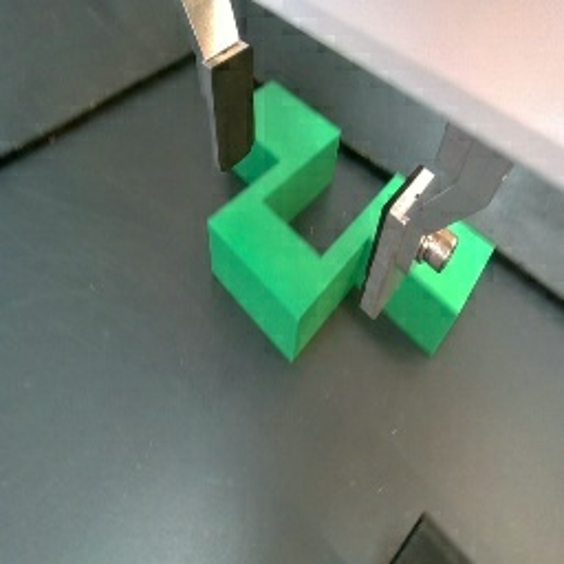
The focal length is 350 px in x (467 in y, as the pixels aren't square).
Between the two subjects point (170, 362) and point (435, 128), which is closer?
point (170, 362)

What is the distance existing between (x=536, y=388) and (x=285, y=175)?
15.6cm

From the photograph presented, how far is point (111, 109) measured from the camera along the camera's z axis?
261 millimetres

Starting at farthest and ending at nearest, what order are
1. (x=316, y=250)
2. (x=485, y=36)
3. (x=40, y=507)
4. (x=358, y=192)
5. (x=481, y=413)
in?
(x=358, y=192)
(x=316, y=250)
(x=481, y=413)
(x=40, y=507)
(x=485, y=36)

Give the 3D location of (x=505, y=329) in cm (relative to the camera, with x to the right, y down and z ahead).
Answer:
(13.0, 1.9, 19.3)

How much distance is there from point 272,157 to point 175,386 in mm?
111

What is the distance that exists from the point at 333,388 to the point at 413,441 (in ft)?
0.131

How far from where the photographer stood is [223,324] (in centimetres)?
18.0

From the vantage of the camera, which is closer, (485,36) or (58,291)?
(485,36)

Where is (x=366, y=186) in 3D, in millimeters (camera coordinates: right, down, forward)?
(64, -52, 241)

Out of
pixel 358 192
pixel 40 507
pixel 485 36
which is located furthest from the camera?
pixel 358 192

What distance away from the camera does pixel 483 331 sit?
0.625ft

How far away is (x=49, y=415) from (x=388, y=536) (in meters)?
0.151

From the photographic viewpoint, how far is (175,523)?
0.447ft

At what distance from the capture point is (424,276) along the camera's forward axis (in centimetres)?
16.6

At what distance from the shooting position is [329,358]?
0.176 meters

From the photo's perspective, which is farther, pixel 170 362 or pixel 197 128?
pixel 197 128

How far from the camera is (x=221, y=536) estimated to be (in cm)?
13.5

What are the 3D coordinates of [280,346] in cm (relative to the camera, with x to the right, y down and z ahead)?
(0.3, 2.4, 17.3)

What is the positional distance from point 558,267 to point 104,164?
0.937 ft

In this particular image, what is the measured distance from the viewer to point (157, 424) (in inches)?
6.06

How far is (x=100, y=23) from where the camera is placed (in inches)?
9.86

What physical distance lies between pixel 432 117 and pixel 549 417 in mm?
147
